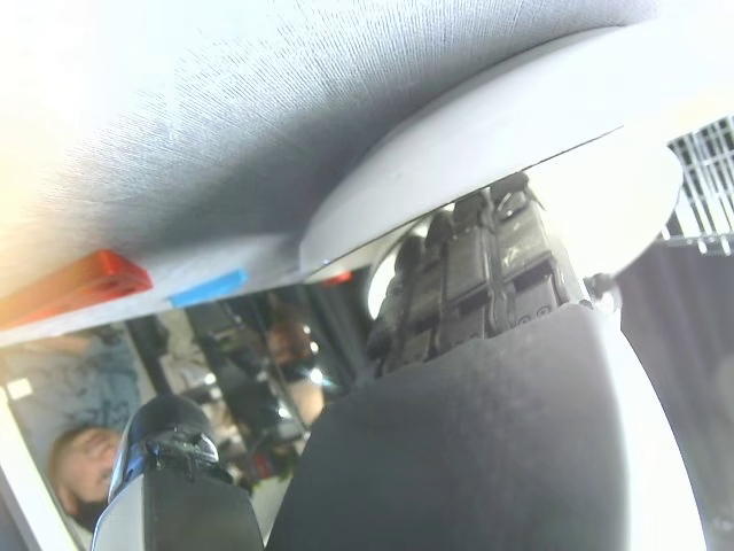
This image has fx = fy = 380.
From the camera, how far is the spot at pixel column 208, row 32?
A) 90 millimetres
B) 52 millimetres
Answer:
B
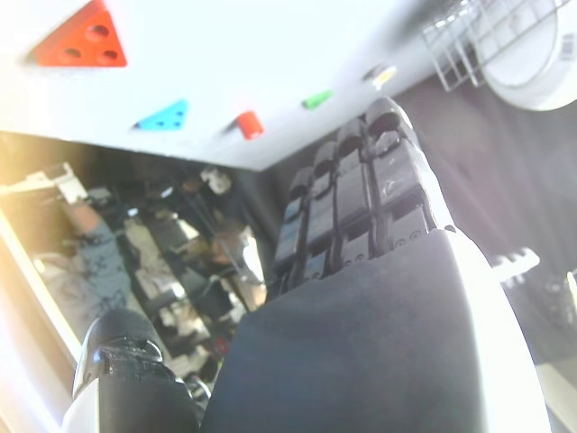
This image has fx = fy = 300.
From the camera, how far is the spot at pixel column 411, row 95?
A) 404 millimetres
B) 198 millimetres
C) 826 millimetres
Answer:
C
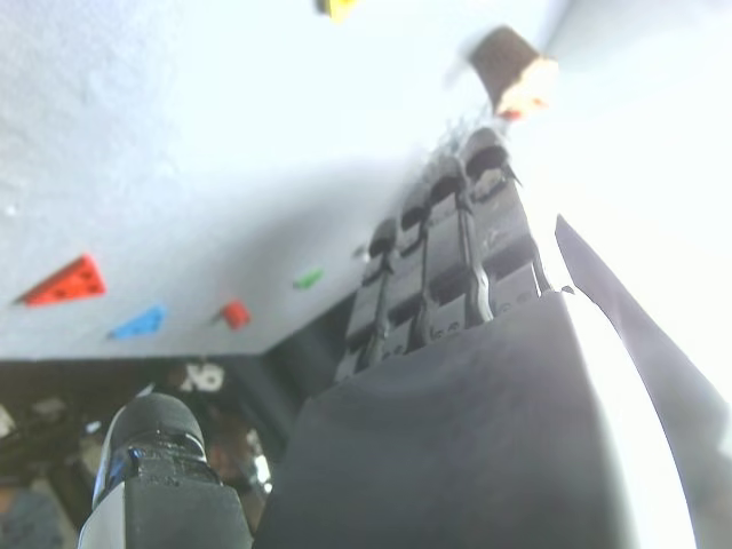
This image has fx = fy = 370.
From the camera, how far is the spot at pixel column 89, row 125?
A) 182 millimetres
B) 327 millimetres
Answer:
A
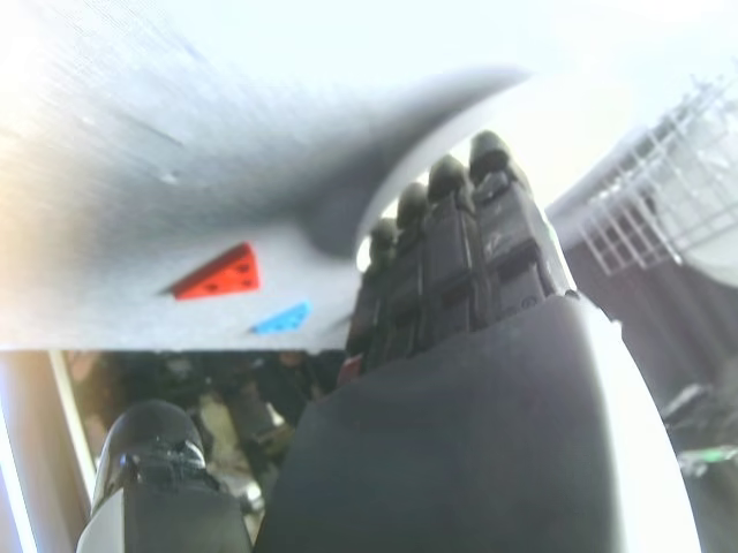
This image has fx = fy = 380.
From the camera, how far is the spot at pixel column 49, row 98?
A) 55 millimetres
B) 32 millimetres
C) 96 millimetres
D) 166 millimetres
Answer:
C
